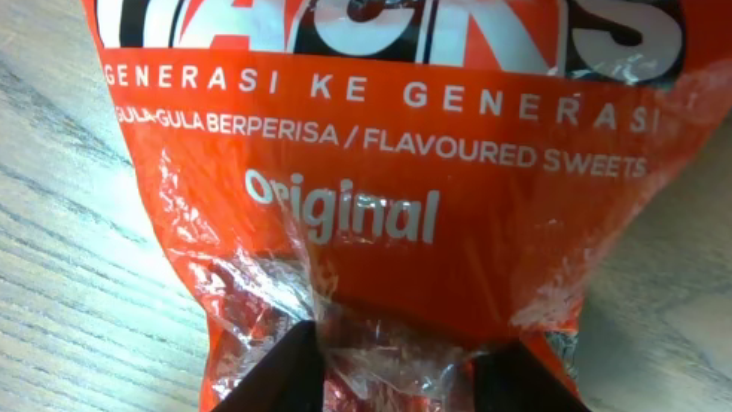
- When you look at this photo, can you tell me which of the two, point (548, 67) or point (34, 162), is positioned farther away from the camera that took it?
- Point (34, 162)
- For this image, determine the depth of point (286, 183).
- 0.077 m
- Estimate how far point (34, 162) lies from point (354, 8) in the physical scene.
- 0.084 m
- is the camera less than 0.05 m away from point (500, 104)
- No
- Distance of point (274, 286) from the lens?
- 0.086 m
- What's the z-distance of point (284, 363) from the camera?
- 0.077 m
